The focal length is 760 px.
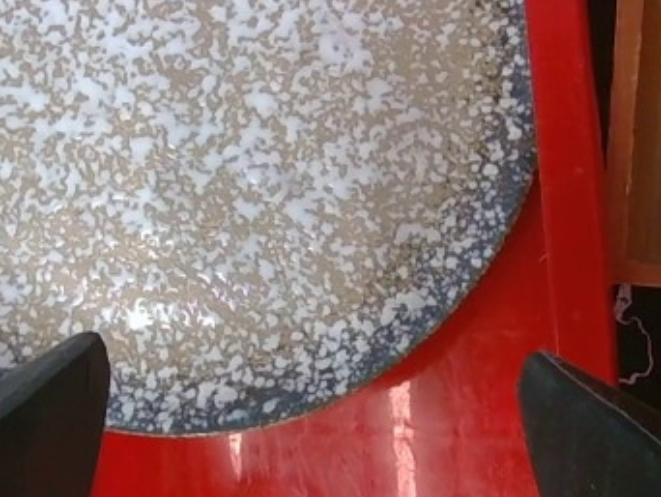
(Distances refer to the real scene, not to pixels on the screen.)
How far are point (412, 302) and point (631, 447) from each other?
0.516 feet

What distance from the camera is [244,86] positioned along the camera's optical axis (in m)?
0.267

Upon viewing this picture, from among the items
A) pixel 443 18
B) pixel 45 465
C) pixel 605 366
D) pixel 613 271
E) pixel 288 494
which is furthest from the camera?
pixel 288 494

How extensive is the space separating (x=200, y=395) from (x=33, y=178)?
3.94 inches

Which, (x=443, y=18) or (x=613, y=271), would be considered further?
(x=443, y=18)

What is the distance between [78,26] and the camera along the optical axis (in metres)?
0.275

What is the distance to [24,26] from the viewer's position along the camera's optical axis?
0.909 feet

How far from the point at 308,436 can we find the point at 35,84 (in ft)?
0.556

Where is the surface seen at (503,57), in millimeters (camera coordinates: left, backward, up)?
(-56, -248, 62)

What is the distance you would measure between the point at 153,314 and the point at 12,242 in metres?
0.059

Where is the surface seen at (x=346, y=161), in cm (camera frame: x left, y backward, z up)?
(-0.5, -26.2, 3.0)

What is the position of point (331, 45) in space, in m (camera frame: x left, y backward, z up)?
(0.000, -0.262, 0.070)

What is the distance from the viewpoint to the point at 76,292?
0.275 m

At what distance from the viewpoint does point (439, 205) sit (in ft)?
0.836

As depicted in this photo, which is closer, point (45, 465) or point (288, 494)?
point (45, 465)

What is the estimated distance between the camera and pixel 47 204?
0.276 m

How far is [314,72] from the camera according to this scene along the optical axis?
263 mm

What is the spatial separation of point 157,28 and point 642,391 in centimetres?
20.6

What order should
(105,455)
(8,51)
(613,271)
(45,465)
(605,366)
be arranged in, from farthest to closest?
(105,455), (8,51), (613,271), (605,366), (45,465)

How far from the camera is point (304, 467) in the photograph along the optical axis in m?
0.301

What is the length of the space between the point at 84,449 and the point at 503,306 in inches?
6.52

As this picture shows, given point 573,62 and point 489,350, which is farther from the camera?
point 489,350

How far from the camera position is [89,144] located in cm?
27.3
